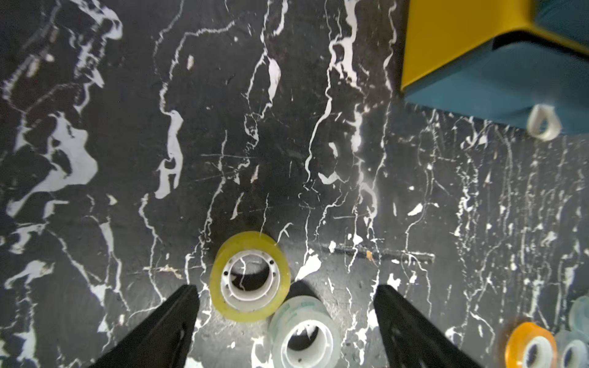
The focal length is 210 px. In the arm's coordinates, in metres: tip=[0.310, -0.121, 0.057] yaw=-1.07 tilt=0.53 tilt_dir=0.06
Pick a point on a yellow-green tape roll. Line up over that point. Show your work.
Yellow-green tape roll: pixel (248, 242)
Where the gripper would land: (275, 267)
Gap right in the picture ≈ -0.016 m
Gap up in the picture ≈ 0.014 m
Picture right, in the arm's axes = (cos(yaw), sin(yaw)) = (cos(-1.07), sin(-1.07)) = (0.480, -0.877)
Picture up, in the arm's axes = (-sin(yaw), cos(yaw)) = (0.877, 0.480)
Move = gap right × picture right + gap up × picture up = -0.016 × (0.480, -0.877) + 0.014 × (0.877, 0.480) = (0.005, 0.021) m
Goal = tip + move = (0.310, -0.121) + (0.005, 0.021) = (0.315, -0.100) m
Distance to move = √(0.005² + 0.021²) = 0.022 m
Lined up before moving (within 0.02 m)? 0.022 ≥ 0.02, so no
